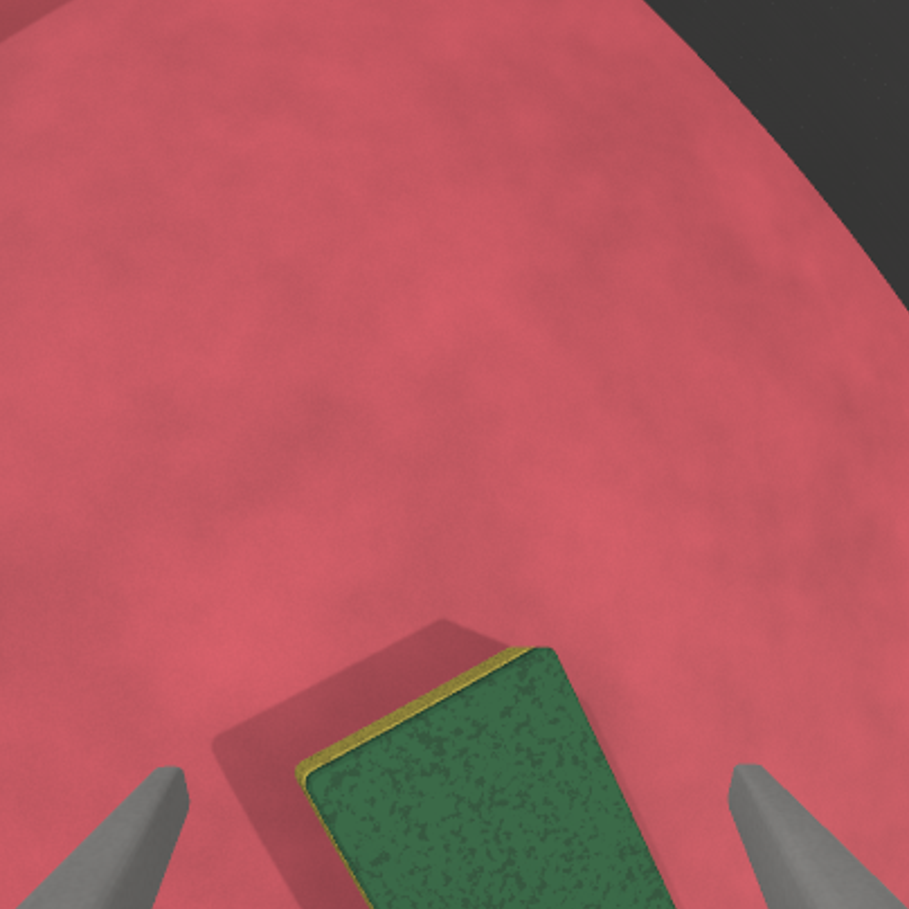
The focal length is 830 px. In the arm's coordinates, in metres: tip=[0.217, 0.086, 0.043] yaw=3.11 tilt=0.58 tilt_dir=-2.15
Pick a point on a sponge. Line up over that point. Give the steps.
Sponge: pixel (505, 867)
Going straight down, the gripper lands at: (307, 716)
Offset right in the picture ~ 0.045 m
Offset up in the picture ~ -0.038 m
Picture right, in the arm's axes = (cos(yaw), sin(yaw)) = (cos(3.11), sin(3.11)) = (-1.000, 0.032)
Picture up, in the arm's axes = (-sin(yaw), cos(yaw)) = (-0.032, -1.000)
Move = offset right * picture right + offset up * picture up = 0.045 * (-1.000, 0.032) + (-0.038) * (-0.032, -1.000) = (-0.044, 0.039) m
New position = tip + move = (0.217, 0.086) + (-0.044, 0.039) = (0.173, 0.125) m
Length of the move = sqrt((-0.044)**2 + 0.039**2) = 0.059 m
Lined up before the move (within 0.02 m)? 0.059 >= 0.02, so no
